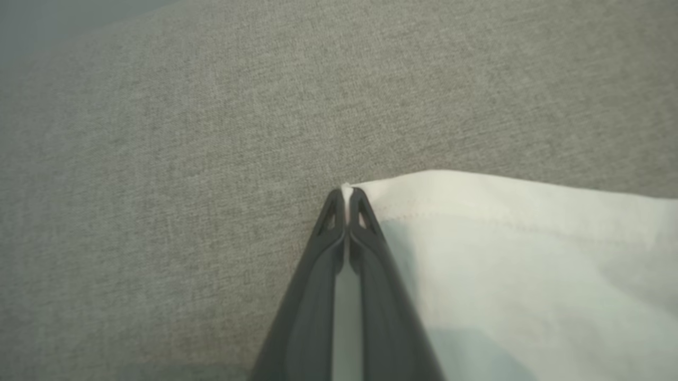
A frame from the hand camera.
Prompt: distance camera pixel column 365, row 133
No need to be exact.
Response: 10 centimetres or so.

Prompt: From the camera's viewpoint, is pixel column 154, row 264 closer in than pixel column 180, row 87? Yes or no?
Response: Yes

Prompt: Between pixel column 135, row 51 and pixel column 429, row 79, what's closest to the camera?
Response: The closer one is pixel column 429, row 79.

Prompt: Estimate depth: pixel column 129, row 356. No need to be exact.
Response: 9 centimetres.

